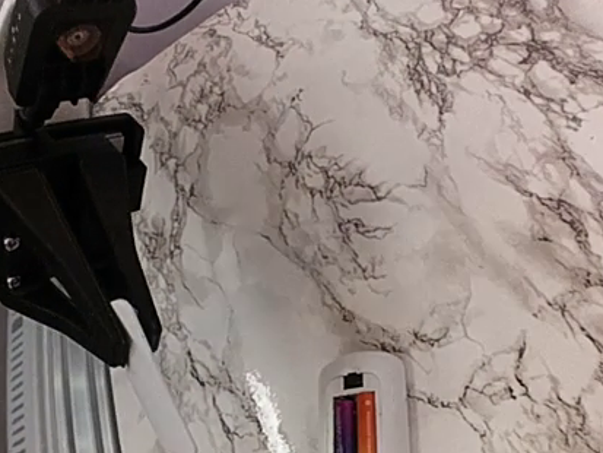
Find the distance between point (494, 358) and the camera. Reply in plain English.
23.0 cm from the camera.

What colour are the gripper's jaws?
The gripper's jaws are black.

Find which of the spot located at (159, 395) and point (374, 367) lies farther from the camera. Reply in plain English.
Point (374, 367), I'd say.

What's the z-distance of point (532, 35) from the camera? Reply in plain English.
About 33.2 cm from the camera.

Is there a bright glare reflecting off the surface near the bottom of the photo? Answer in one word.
Yes

Camera-to-point (286, 122) range? Reply in plain English.
Roughly 39.9 cm.

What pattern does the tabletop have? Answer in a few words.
Marble-like dark veins

